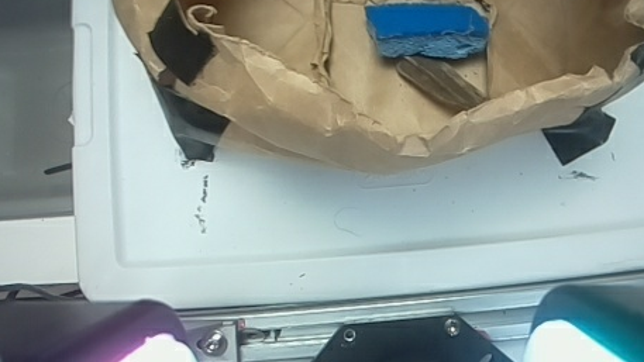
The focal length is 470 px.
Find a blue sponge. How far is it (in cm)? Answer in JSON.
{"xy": [437, 31], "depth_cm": 27.3}
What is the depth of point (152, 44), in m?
0.182
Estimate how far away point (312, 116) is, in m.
0.167
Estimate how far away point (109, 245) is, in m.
0.291
